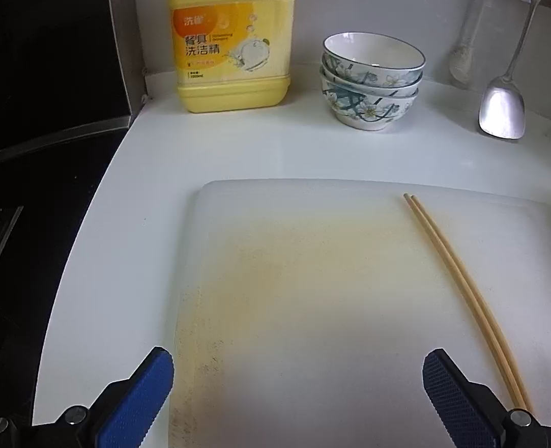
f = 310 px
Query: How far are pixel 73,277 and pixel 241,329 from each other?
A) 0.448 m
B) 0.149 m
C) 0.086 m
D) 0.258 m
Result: B
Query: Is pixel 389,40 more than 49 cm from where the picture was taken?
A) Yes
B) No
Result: B
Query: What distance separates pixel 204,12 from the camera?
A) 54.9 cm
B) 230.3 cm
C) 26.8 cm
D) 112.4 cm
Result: C
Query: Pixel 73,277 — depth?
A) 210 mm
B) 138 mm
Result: A
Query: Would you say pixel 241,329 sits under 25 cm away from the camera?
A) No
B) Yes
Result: B
